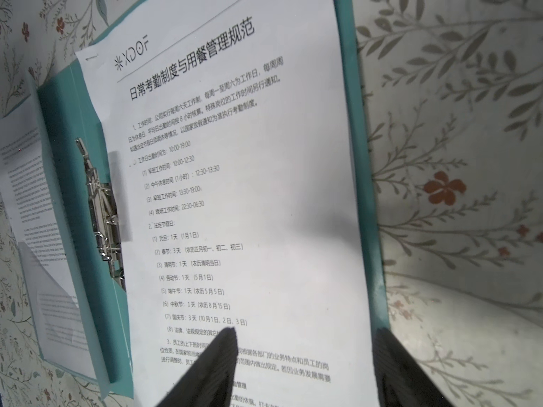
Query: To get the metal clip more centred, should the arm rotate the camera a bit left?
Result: yes
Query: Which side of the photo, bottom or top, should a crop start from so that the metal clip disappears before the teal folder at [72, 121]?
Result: bottom
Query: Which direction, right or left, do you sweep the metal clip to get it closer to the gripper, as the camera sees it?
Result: right
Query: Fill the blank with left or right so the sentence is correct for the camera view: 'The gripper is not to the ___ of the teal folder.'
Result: left
